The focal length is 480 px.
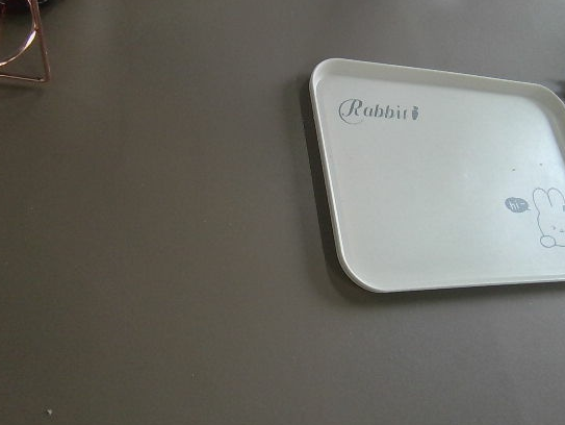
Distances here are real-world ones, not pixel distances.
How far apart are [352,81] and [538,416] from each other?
0.328 meters

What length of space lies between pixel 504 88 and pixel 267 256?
0.339m

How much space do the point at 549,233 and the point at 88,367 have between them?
0.418 metres

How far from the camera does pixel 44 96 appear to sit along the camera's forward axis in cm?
35.9

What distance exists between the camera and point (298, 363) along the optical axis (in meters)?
0.339

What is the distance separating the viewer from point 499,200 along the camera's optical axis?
0.459m

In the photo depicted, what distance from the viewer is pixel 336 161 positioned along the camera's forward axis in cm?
41.6

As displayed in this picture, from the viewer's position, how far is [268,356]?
33.4cm

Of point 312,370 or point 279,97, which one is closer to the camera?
point 312,370

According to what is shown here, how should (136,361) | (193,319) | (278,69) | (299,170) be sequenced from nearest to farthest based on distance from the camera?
(136,361), (193,319), (299,170), (278,69)

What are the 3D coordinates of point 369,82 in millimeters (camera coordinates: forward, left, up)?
(465, -84, 125)

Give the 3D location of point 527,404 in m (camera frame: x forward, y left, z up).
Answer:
(0.382, -0.196, -0.154)

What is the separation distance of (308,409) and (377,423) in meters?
0.052

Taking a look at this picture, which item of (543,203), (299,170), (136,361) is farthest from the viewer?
(543,203)

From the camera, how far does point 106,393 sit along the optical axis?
29.6 cm

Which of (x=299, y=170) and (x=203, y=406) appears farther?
(x=299, y=170)

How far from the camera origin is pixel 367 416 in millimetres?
339

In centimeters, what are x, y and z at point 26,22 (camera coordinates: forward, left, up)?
(37.8, 19.8, 14.7)

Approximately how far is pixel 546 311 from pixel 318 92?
0.283 meters

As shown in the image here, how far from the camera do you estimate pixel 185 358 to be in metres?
0.318

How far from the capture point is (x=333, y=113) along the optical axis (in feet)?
1.432

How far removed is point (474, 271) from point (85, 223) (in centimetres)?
31.6

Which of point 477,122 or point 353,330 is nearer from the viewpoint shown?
point 353,330
